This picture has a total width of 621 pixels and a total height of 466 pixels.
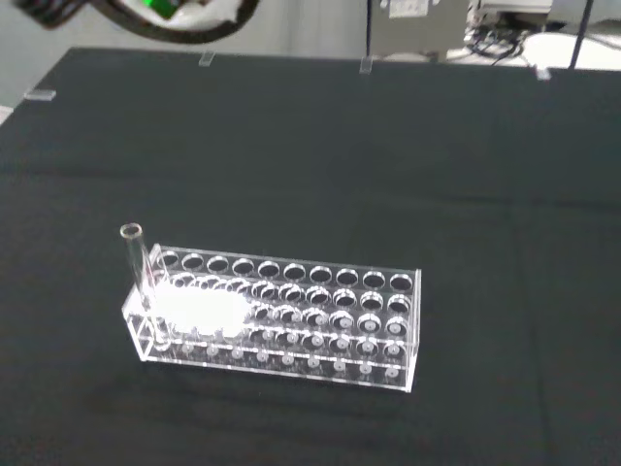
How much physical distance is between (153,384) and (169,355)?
0.030 metres

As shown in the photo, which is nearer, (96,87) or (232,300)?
(232,300)

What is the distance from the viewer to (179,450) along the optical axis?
1.605 ft

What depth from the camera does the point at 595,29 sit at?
7.943 ft

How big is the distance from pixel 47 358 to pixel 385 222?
378 mm

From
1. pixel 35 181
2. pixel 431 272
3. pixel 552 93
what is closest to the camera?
pixel 431 272

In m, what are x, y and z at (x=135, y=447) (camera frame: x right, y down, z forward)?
(-0.146, 0.176, 0.492)

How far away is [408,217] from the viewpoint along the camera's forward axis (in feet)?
2.265

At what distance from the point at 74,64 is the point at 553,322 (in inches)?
31.93

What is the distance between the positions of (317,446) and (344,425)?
0.095ft

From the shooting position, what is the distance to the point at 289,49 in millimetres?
1959

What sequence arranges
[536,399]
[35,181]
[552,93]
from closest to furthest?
[536,399], [35,181], [552,93]

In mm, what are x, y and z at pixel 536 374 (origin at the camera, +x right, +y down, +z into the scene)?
(200, 126, 538)

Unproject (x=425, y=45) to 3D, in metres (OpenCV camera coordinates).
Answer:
(0.382, -0.645, 2.034)

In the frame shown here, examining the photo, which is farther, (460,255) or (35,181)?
(35,181)

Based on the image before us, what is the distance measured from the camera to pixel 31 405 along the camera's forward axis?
1.710 ft

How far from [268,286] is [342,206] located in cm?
20.1

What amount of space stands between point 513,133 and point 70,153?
59.3 centimetres

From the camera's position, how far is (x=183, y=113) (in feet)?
2.814

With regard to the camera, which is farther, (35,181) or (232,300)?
(35,181)

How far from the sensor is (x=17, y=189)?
0.734m

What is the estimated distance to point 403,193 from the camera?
28.43 inches

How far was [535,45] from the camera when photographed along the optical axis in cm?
242.7
